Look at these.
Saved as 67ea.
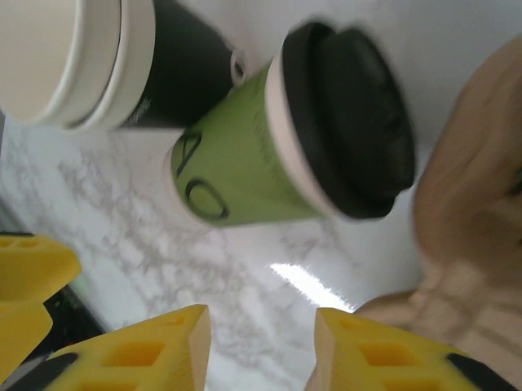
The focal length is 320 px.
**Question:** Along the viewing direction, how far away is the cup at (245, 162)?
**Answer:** About 134 mm

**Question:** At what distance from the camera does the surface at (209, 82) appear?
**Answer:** About 189 mm

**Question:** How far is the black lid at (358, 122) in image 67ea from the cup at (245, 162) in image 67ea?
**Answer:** About 49 mm

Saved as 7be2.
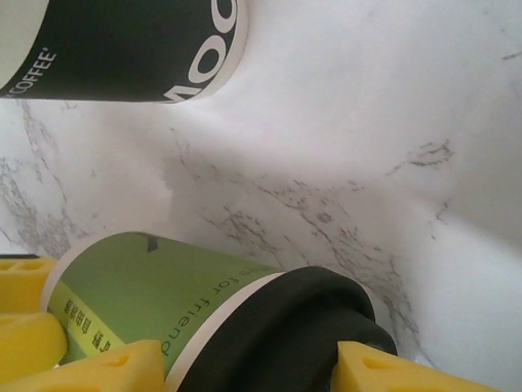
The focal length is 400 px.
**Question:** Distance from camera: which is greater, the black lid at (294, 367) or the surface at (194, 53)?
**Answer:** The surface at (194, 53)

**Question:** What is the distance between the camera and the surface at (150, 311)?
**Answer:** About 109 mm

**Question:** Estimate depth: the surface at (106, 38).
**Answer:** About 108 mm

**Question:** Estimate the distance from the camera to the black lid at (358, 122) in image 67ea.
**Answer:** About 108 mm

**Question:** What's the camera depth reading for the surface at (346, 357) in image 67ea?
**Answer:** About 63 mm

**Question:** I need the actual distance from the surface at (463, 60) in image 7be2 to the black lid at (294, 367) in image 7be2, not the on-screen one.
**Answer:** About 109 mm

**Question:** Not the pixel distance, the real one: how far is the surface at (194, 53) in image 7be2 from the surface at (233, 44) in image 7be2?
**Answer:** About 25 mm

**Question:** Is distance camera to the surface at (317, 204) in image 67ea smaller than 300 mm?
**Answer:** Yes

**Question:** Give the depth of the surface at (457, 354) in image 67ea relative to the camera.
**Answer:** About 64 mm

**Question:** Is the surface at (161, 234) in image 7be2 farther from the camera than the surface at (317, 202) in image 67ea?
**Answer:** Yes

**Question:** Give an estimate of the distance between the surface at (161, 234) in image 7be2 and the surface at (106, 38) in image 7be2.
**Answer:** About 113 mm

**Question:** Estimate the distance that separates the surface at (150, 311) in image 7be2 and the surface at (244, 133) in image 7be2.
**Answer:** About 91 mm

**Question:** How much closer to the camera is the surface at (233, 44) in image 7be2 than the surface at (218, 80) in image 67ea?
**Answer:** 35 mm

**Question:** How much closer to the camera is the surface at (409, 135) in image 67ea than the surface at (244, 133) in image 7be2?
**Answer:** 56 mm

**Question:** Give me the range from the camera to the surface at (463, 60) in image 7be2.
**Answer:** About 132 mm

